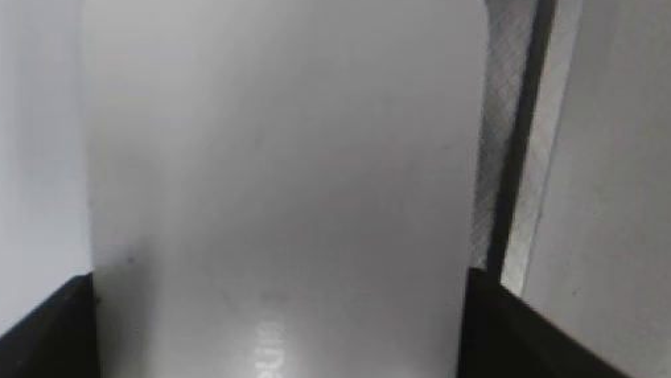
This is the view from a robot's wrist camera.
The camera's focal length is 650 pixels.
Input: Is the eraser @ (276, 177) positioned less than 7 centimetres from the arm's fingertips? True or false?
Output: true
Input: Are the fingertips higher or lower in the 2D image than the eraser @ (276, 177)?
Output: lower
